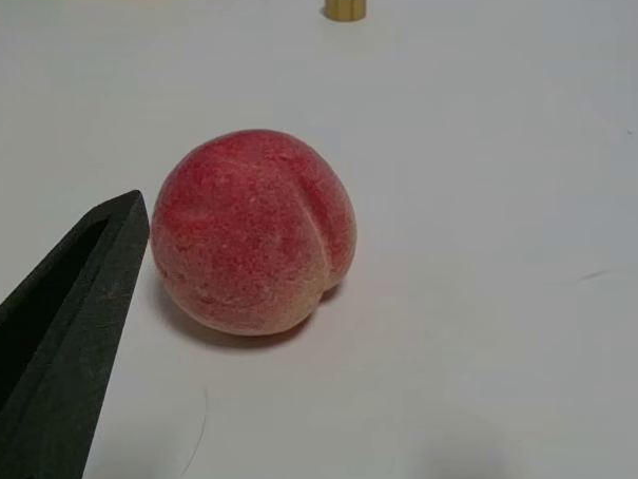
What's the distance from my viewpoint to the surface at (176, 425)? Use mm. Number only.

235

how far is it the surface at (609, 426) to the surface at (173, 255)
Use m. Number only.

0.158

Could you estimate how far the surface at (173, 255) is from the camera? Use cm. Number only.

22.8

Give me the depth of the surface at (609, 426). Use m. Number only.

0.230

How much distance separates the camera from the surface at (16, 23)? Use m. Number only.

0.541

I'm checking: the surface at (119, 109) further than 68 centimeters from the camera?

No.

